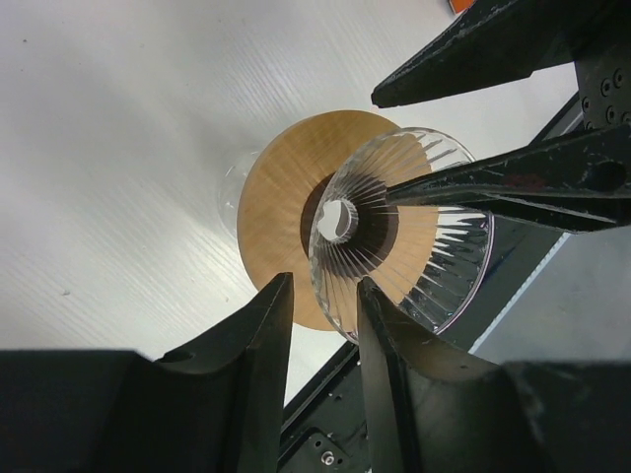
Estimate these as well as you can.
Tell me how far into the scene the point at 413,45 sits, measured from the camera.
It's 369 millimeters away.
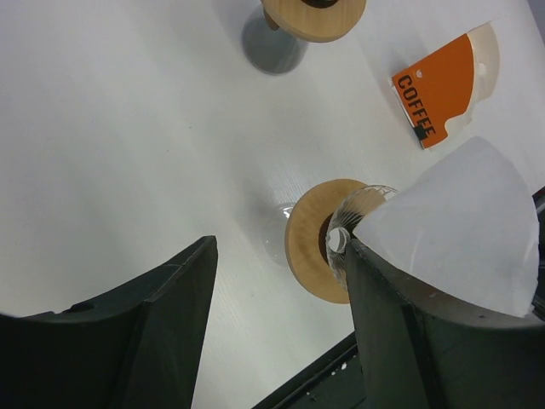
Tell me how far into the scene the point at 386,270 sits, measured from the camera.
It's 104 millimeters away.
